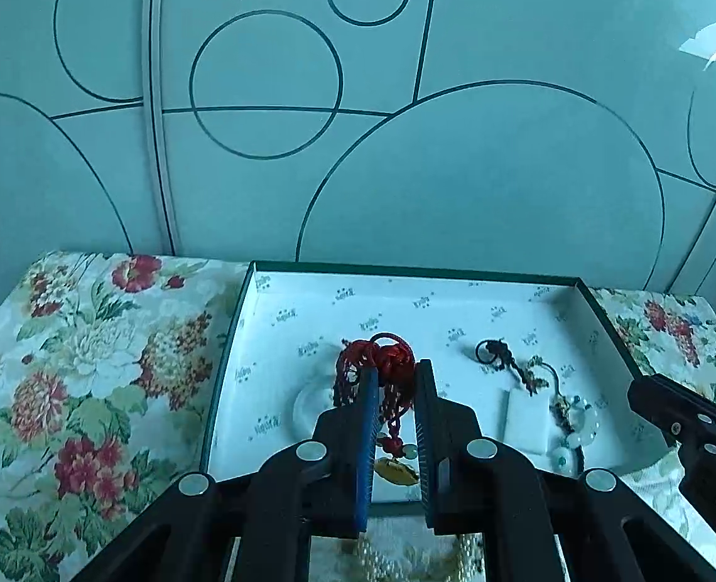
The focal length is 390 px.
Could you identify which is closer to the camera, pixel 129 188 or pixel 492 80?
pixel 492 80

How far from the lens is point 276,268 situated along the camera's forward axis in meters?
0.34

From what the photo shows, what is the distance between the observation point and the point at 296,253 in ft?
1.42

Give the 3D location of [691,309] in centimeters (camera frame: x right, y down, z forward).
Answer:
(46.6, 3.1, 39.0)

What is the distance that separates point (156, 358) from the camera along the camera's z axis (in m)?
0.28

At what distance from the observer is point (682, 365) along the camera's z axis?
0.31 m

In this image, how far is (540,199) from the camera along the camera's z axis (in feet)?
1.25

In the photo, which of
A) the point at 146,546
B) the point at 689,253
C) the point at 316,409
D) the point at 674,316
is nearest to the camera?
the point at 146,546

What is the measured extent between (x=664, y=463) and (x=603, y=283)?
0.30 m

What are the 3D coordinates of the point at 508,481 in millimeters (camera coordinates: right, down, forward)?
(27, 36, 61)

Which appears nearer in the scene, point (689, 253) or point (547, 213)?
point (547, 213)

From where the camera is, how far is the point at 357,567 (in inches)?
7.03

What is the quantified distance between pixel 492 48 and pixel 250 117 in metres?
0.23

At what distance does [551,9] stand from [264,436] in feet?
1.41

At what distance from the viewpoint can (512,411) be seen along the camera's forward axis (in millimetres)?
268

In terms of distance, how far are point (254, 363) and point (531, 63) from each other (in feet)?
1.19

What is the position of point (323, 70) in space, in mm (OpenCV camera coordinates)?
(-36, -197, 305)

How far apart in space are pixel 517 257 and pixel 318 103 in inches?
11.22

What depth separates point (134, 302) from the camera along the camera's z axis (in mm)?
329

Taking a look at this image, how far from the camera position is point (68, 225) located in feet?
1.31

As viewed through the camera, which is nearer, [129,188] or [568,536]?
[568,536]

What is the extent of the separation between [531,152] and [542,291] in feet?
0.48

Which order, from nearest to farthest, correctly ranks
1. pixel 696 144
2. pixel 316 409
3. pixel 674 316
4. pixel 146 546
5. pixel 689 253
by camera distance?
1. pixel 146 546
2. pixel 316 409
3. pixel 696 144
4. pixel 674 316
5. pixel 689 253
